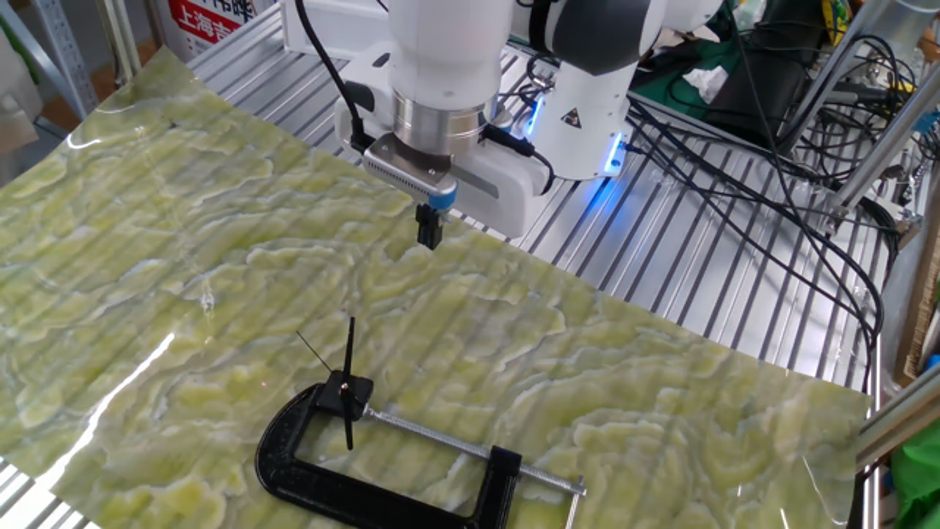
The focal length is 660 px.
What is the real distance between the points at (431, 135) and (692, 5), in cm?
51.0
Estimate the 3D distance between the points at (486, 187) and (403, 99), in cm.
10.5
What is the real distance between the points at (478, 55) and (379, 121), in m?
0.130
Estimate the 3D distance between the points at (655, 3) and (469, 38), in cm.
13.7
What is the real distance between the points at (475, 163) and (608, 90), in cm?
53.0
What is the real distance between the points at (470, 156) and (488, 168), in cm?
1.8
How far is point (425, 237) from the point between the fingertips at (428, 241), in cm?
2.0
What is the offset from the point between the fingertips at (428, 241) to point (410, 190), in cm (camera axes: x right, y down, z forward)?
-1.3, -4.6, -6.2
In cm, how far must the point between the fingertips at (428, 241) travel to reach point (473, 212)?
11.5
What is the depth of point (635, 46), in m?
0.480
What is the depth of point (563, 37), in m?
0.485
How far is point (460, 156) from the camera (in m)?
0.543
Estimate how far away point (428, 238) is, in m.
0.664
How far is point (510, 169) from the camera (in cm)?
53.5
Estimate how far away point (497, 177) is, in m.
0.536
